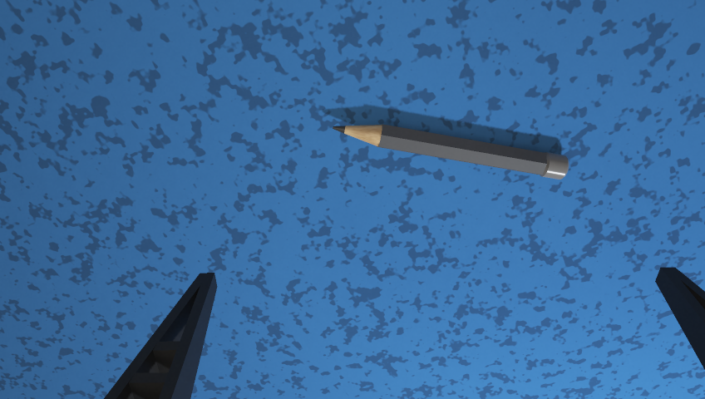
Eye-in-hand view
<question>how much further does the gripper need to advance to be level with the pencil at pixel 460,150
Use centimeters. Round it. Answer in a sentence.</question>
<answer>Measured along the approach axis, the fingertips are short of the pencil at pixel 460,150 by 10 centimeters.</answer>
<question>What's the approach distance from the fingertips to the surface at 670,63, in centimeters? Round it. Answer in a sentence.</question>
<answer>The forward offset of the surface at 670,63 from the gripper's fingertips along the tool axis is 11 centimeters.</answer>
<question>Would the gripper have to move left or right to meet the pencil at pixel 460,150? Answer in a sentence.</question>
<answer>For alignment with the pencil at pixel 460,150, the direction of travel is right.</answer>
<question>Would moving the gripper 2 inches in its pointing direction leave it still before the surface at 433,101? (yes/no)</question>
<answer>Yes</answer>
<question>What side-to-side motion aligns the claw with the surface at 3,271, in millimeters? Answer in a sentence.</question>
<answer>Taken left-right from the claw, the surface at 3,271 is located 192 millimeters left.</answer>
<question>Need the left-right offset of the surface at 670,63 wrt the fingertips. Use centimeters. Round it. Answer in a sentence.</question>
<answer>The side-to-side move that centers the gripper on the surface at 670,63 is 10 centimeters right.</answer>
